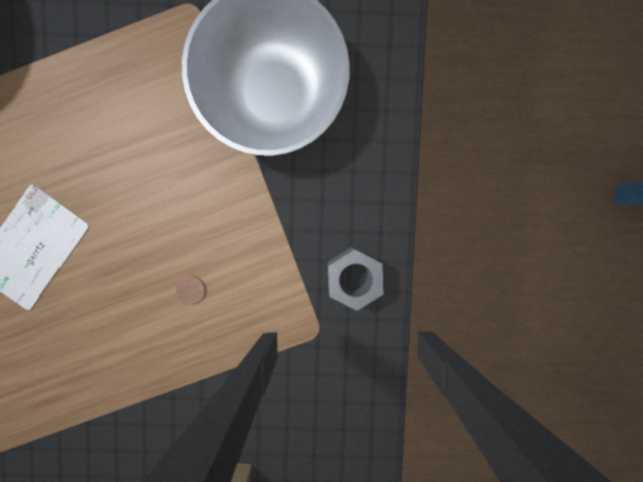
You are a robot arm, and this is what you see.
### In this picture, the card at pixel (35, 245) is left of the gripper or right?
My answer: left.

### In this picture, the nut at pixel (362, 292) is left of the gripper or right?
My answer: right.

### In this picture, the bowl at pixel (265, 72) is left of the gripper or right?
My answer: left.

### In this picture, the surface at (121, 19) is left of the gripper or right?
My answer: left.

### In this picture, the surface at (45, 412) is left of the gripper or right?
My answer: left.

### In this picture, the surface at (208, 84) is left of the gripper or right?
My answer: left.

